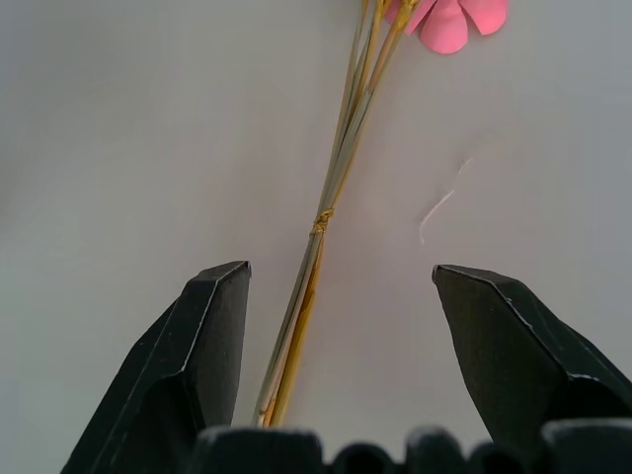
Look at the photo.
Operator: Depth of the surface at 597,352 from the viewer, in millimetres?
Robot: Roughly 62 mm from the viewpoint.
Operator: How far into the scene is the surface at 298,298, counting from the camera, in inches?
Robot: Close to 5.2 in.
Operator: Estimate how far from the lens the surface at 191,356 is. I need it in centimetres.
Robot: 6.2 cm, roughly.
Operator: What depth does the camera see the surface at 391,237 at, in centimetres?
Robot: Maybe 14.7 cm.
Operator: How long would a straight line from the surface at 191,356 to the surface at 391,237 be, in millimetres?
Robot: The distance is about 100 mm.
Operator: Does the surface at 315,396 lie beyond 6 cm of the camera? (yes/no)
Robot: Yes.
